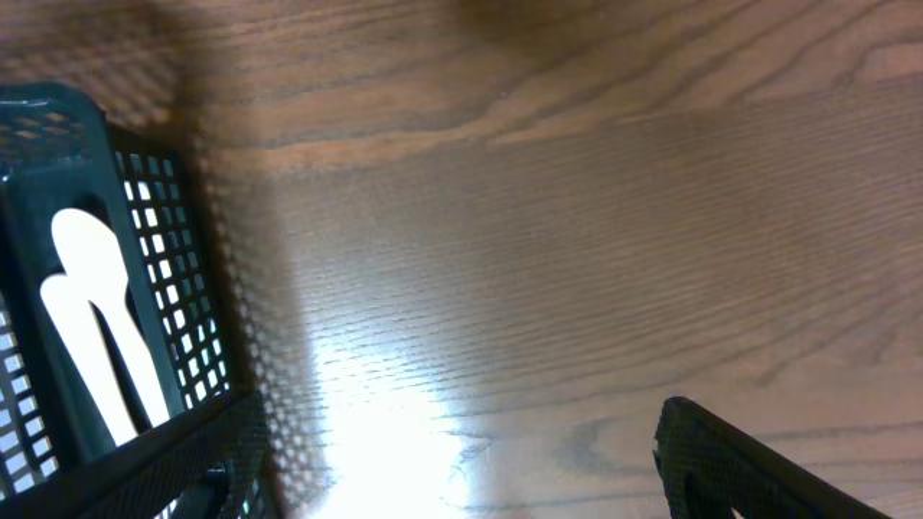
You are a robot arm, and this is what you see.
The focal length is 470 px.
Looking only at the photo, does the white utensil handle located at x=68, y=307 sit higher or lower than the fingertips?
The white utensil handle located at x=68, y=307 is higher in the photo.
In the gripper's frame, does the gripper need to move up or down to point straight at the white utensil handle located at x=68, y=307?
The gripper should go down.
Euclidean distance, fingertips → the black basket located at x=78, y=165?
Looks like 10.7 in.
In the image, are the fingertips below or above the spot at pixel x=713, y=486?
The fingertips appear above the spot at pixel x=713, y=486 in the image.
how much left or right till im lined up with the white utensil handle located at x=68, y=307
8.5 in left, more or less.
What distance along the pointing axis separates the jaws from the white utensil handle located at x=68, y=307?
5.8 in along the approach axis.
